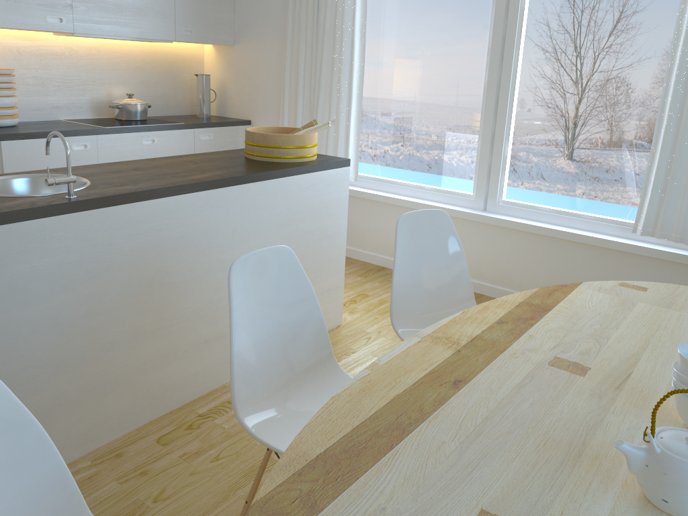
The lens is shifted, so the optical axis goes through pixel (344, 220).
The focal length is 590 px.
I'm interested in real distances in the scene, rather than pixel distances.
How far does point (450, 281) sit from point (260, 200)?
916 millimetres

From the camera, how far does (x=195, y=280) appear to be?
245 centimetres

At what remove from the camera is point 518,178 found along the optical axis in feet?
12.4

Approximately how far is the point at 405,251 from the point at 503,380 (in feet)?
2.96

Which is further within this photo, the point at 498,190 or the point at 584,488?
the point at 498,190

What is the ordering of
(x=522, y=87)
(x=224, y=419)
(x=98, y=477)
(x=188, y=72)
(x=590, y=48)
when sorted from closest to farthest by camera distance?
(x=98, y=477) < (x=224, y=419) < (x=590, y=48) < (x=522, y=87) < (x=188, y=72)

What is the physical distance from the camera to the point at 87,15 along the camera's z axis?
3915 millimetres

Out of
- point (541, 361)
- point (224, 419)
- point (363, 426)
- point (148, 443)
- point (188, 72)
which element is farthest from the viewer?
point (188, 72)

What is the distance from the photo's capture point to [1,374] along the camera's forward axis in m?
1.88

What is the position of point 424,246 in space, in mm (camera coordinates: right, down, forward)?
(313, 100, 2317)

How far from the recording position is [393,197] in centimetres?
421

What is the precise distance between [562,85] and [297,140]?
5.50 feet

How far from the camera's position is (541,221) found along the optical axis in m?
3.70

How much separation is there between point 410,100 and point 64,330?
2829 millimetres

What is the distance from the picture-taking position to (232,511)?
194cm

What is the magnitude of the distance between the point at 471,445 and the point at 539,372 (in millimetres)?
381

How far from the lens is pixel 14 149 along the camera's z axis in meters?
3.51

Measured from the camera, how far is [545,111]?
3.60 meters

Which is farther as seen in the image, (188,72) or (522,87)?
(188,72)

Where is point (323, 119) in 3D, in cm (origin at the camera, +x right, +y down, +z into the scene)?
(-15, -74, 438)

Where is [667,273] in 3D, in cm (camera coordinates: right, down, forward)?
(178, 29, 327)

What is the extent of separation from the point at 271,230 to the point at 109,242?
2.72 feet

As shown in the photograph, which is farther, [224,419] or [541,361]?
[224,419]
